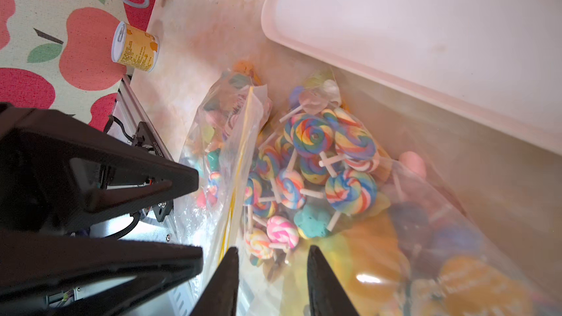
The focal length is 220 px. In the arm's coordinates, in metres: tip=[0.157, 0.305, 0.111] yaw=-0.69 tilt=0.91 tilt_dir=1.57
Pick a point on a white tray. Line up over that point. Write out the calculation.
White tray: pixel (458, 22)
Going straight down, the gripper lands at: (328, 236)
Gap right in the image: about 0.076 m
Gap up in the image: about 0.125 m
Image right, in the arm's axes = (cos(yaw), sin(yaw)) = (cos(-0.69), sin(-0.69)) = (0.771, -0.637)
Image up, in the arm's axes = (-sin(yaw), cos(yaw)) = (0.637, 0.771)
Move = gap right * image right + gap up * image up = 0.076 * (0.771, -0.637) + 0.125 * (0.637, 0.771) = (0.138, 0.048) m
Goal = tip + move = (0.157, 0.305) + (0.138, 0.048) = (0.295, 0.353) m
Distance to move = sqrt(0.138^2 + 0.048^2) = 0.146 m
Lined up to begin with (within 0.02 m)? 0.146 >= 0.02, so no
